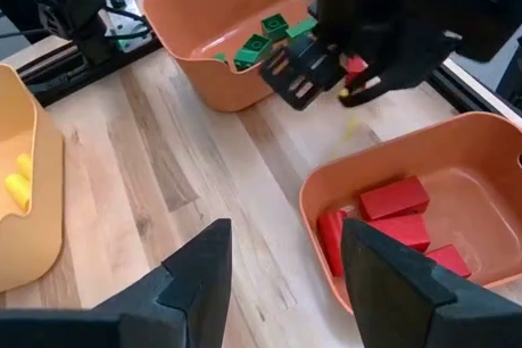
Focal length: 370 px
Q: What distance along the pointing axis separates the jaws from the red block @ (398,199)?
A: 234 millimetres from the fingertips.
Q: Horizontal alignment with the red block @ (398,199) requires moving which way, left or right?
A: Pretty sure it's right.
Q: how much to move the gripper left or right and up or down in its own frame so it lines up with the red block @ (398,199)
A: The gripper should go 137 millimetres to the right and 96 millimetres down.
